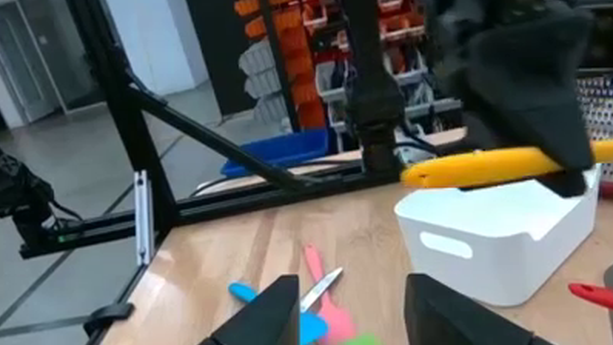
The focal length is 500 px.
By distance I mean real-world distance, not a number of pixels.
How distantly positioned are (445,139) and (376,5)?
0.30 metres

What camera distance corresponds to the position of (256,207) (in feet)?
2.61

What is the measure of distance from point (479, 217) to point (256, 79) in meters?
2.39

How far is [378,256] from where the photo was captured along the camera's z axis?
58.7cm

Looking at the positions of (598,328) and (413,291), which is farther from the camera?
(598,328)

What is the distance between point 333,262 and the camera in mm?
596

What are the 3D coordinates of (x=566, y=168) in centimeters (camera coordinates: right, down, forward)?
(11.5, -0.1, 22.2)

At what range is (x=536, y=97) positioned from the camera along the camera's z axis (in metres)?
0.24

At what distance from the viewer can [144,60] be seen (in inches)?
203.24

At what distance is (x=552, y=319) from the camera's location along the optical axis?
42.4 centimetres

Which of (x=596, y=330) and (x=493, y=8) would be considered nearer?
(x=493, y=8)

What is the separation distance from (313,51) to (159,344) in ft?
6.59

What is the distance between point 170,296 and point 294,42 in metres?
2.01

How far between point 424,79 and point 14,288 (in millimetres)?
2444

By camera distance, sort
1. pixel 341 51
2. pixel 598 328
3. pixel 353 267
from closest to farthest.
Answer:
pixel 598 328 < pixel 353 267 < pixel 341 51

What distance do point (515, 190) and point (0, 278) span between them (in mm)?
3161

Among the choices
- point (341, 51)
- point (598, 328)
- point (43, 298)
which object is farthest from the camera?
point (43, 298)

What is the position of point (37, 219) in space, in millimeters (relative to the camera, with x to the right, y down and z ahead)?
(-457, 80, 833)

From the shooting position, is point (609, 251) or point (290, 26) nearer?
point (609, 251)

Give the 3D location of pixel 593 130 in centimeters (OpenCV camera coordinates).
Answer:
(32.8, -4.8, 57.2)

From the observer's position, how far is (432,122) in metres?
2.34

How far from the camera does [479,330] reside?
0.07 m

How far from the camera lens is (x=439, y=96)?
2.33 metres
